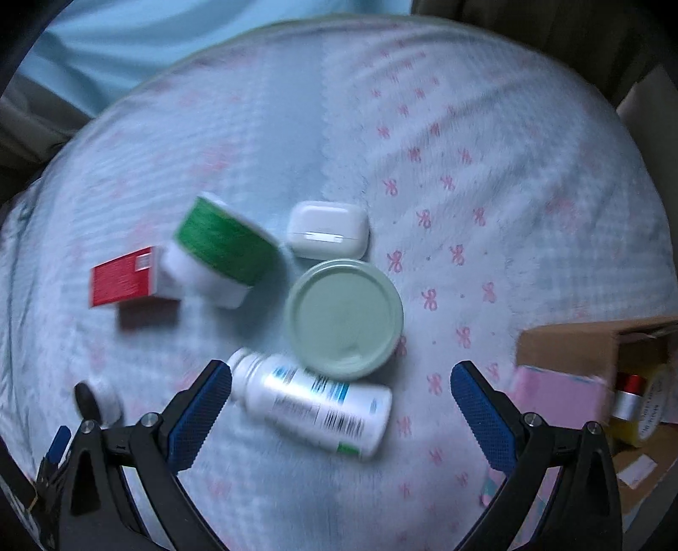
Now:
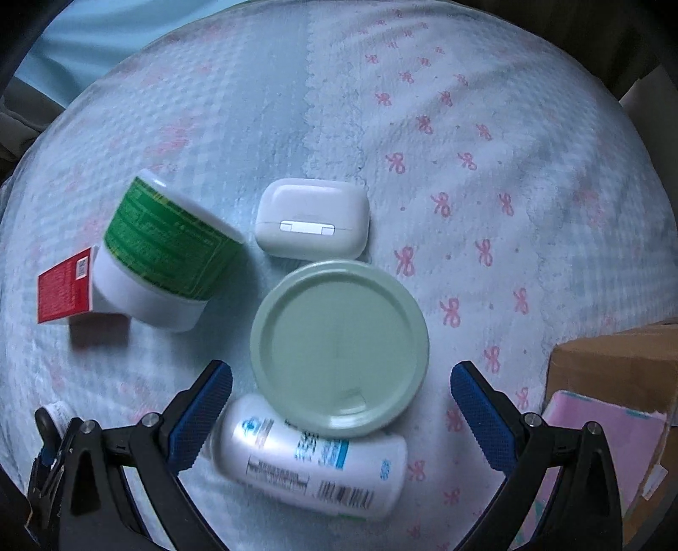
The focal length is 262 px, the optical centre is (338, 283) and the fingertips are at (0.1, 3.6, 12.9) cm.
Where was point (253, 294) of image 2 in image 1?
[285, 282]
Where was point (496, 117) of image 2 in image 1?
[479, 141]
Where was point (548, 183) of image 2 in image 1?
[521, 196]
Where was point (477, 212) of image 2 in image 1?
[453, 224]
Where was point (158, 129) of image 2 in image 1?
[200, 152]
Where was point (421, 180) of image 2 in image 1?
[410, 201]
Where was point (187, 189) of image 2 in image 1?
[232, 204]
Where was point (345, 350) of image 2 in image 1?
[347, 319]
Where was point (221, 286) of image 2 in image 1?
[262, 276]
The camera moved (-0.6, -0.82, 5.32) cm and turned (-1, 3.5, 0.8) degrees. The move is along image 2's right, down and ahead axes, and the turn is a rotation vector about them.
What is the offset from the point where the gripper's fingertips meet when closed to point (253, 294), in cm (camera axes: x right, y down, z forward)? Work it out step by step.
Match in image 1: (285, 282)
Lens distortion: too large to triangulate
Depth: about 13.6 cm
Right of the camera: about -4.6 cm
Down from the camera: about 0.6 cm
Offset = (right, down, depth) - fingertips = (-4.6, 0.6, 13.6) - (0.1, 3.6, 12.9) = (-4.7, -3.0, 0.7) cm
Between the fingers? no
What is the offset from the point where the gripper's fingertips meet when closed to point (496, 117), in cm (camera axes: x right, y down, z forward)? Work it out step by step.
Match in image 1: (479, 141)
Lens distortion: too large to triangulate
Depth: about 14.8 cm
Right of the camera: about 12.6 cm
Down from the camera: about -13.2 cm
Offset = (right, down, depth) - fingertips = (12.6, -13.2, 14.8) - (0.1, 3.6, 12.9) = (12.5, -16.8, 1.9) cm
Between the fingers? no
